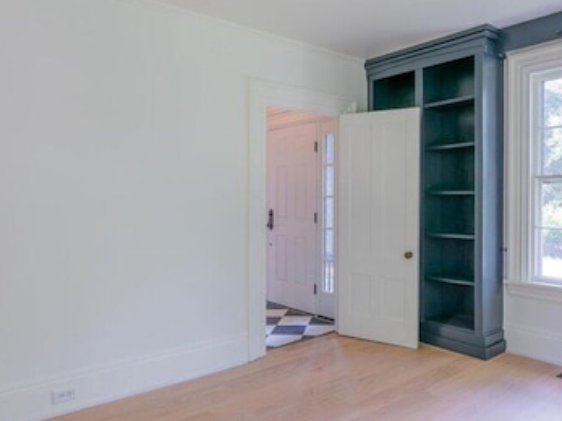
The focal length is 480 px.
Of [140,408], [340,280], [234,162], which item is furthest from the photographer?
[340,280]

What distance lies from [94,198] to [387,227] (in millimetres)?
2209

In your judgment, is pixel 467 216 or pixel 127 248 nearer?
pixel 127 248

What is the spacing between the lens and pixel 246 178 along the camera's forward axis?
374 cm

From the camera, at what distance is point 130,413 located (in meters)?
3.00

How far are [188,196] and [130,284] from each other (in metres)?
0.69

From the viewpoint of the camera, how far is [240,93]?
12.2 feet

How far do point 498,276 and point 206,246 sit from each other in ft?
7.45

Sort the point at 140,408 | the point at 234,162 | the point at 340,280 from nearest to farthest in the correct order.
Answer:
the point at 140,408 < the point at 234,162 < the point at 340,280

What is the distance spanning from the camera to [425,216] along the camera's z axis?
3.94 m

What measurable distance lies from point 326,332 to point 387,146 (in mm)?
1818

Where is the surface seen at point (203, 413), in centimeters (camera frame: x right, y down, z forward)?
(-43, 120, 291)

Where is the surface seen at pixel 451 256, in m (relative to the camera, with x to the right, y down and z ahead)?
(1.53, 0.41, 4.07)

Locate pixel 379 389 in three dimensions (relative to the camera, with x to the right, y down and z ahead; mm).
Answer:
(658, 1178, 3048)

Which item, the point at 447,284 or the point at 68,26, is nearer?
the point at 68,26

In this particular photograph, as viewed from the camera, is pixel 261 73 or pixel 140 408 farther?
pixel 261 73

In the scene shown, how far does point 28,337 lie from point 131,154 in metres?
1.22

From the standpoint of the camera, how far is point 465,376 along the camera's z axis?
3142 millimetres

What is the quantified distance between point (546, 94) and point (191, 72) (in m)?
2.61

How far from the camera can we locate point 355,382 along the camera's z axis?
125 inches

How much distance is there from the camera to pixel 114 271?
10.7 feet

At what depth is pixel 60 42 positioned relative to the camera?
3080 millimetres

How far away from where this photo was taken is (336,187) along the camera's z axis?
4399mm
